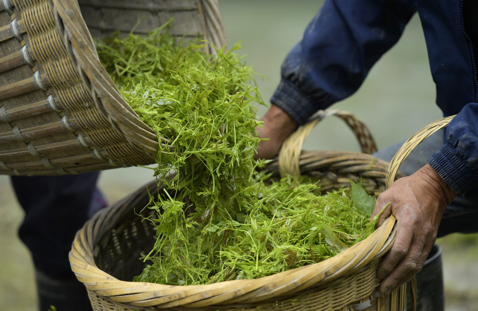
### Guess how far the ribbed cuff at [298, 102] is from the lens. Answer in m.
0.913 metres

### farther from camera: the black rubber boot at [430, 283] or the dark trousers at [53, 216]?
the dark trousers

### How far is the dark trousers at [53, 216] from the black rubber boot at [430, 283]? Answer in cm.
68.1 centimetres

